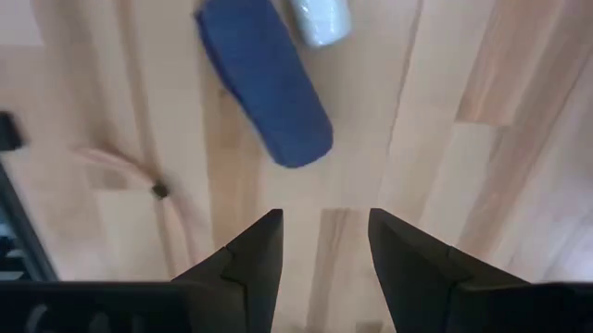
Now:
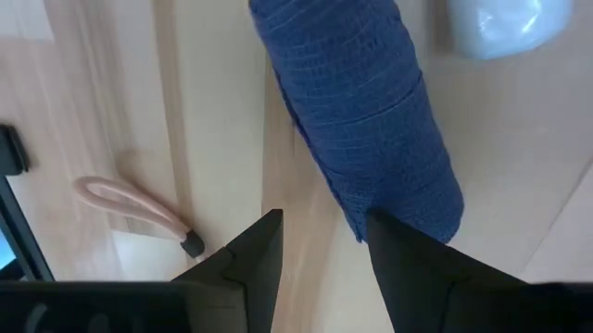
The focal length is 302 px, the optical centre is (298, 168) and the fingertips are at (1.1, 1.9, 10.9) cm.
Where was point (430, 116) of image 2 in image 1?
[310, 84]
